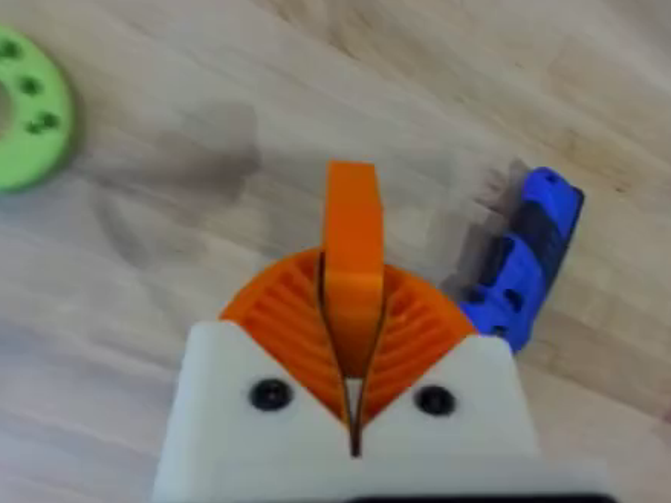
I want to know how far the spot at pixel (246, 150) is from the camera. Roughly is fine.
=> 35 centimetres
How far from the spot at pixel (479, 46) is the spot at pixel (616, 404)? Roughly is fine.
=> 30 centimetres
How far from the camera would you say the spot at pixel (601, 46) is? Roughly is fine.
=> 41 centimetres
